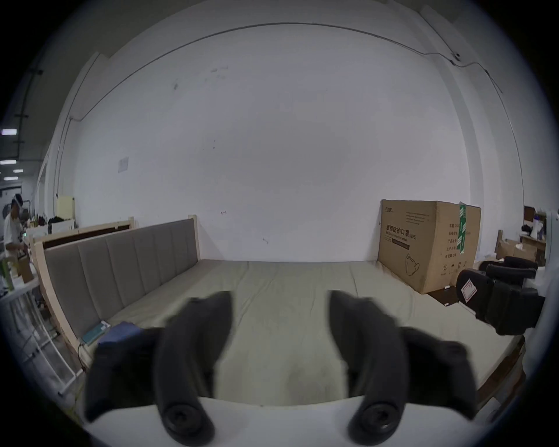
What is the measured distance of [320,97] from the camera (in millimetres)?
1079

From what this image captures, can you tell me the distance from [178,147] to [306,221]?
1.293 metres

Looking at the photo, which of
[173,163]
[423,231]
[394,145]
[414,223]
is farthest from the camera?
[173,163]

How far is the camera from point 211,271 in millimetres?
1050

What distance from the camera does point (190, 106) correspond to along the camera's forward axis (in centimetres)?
115.5

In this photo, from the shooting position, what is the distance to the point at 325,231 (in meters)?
1.223

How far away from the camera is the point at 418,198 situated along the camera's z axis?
3.653 ft

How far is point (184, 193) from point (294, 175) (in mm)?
935

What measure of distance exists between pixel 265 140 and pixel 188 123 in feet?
2.543

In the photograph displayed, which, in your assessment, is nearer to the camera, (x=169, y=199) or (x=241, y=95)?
(x=241, y=95)

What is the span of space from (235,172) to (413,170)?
4.984ft

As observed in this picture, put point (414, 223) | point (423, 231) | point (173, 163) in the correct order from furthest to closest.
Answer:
point (173, 163) > point (414, 223) > point (423, 231)

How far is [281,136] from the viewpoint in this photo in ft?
3.781

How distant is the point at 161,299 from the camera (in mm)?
636

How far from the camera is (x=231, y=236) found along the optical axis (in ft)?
4.189

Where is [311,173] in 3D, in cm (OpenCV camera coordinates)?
(23.5, -37.7, 117.6)

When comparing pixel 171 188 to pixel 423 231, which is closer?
pixel 423 231

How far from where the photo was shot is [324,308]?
64.0 cm

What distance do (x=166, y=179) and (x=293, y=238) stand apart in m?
1.250

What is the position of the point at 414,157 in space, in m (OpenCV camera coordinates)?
(1.188, -0.588, 1.064)

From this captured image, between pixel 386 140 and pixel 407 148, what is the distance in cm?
22.1

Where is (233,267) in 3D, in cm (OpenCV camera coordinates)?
(-33.4, 31.0, 113.0)

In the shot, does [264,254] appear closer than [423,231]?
No
